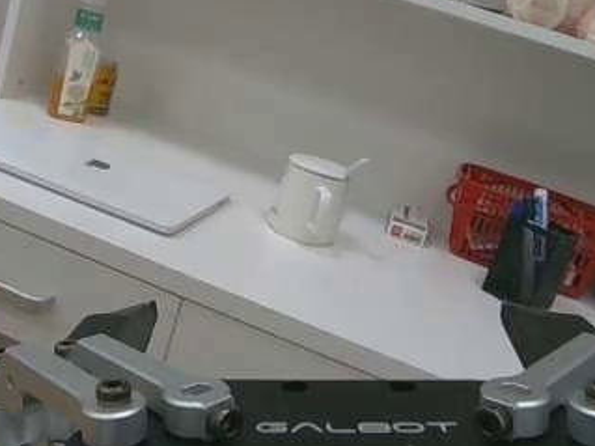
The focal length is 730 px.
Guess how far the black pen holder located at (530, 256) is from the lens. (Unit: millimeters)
approx. 914 millimeters

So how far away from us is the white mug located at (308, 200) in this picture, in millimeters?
approx. 897 millimeters

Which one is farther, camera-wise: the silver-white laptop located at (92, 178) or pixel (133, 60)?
pixel (133, 60)

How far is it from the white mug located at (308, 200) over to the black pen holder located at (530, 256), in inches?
approx. 11.2 inches

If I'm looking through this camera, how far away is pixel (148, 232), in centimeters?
approx. 79.1 centimeters

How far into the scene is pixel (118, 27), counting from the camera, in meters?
approx. 1.281 meters

